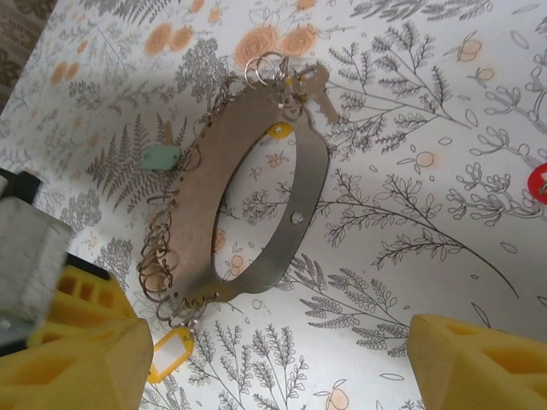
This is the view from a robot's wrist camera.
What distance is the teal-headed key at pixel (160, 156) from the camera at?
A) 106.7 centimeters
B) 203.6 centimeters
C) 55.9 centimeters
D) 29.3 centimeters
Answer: D) 29.3 centimeters
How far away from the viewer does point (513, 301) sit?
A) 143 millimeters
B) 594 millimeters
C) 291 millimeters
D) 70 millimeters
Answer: A) 143 millimeters
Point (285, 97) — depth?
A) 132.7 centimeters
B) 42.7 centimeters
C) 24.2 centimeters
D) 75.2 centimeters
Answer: C) 24.2 centimeters
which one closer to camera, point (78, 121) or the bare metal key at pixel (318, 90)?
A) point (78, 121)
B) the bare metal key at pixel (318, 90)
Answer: B) the bare metal key at pixel (318, 90)
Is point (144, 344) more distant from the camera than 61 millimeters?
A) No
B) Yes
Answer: B) Yes
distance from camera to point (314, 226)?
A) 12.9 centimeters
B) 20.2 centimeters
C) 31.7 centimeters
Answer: B) 20.2 centimeters
